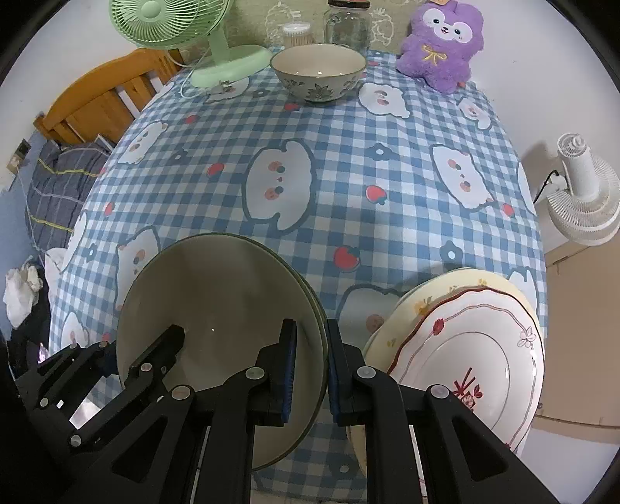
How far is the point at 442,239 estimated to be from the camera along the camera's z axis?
216 mm

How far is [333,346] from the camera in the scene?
0.094m

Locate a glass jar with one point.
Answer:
(346,27)

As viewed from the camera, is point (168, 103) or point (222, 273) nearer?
point (222, 273)

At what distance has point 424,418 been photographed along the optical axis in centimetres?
6.1

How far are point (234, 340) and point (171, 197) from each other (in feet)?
0.664

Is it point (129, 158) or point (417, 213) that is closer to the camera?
point (417, 213)

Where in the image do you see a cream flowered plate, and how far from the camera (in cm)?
(438, 287), 16.0 cm

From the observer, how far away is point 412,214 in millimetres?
224

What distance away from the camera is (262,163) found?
0.251m

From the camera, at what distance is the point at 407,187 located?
9.22 inches

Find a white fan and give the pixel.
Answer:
(584, 193)

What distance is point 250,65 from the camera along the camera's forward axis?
0.313m

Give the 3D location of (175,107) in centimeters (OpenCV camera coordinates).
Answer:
(-23.6, -28.2, 30.6)

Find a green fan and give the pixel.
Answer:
(217, 50)

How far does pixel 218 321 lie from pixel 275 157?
0.193m

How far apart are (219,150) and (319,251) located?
0.608 ft

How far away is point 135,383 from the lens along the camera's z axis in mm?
86

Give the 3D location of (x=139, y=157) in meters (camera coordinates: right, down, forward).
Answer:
(-0.262, -0.169, 0.274)

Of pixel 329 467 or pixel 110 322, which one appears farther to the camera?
pixel 110 322

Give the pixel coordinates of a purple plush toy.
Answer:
(442, 46)

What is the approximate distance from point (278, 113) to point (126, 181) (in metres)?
0.244
